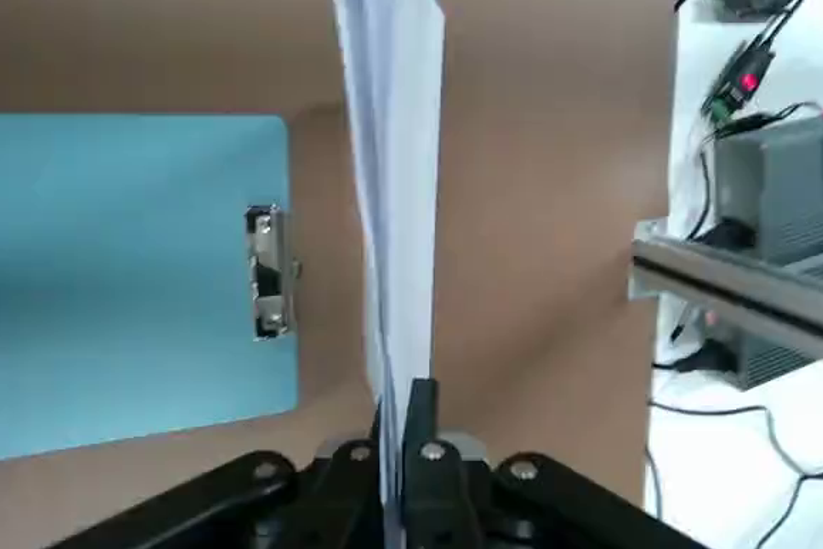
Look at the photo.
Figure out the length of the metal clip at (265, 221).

0.096 m

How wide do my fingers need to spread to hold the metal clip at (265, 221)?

0.033 m

